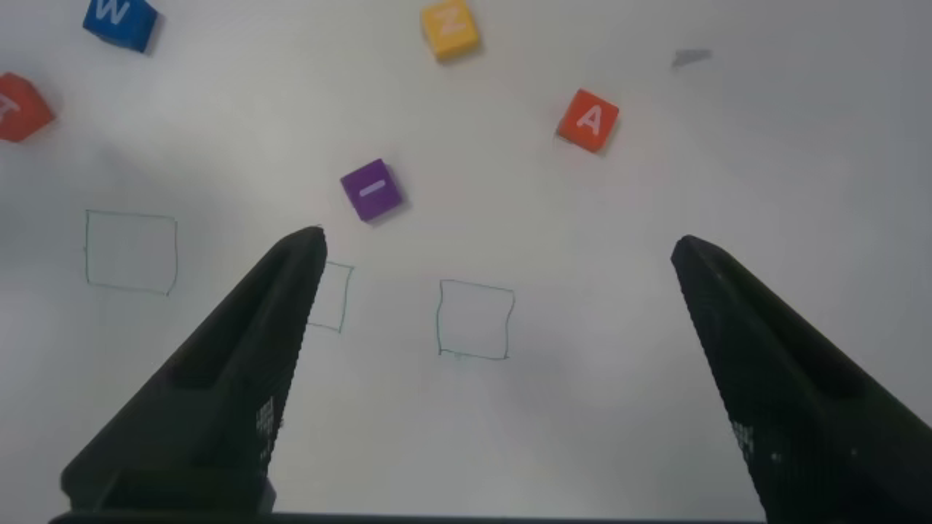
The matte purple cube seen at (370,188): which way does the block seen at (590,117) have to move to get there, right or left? left
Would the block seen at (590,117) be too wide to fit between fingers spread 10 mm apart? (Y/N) Y.
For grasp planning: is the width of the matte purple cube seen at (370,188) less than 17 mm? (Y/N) N.
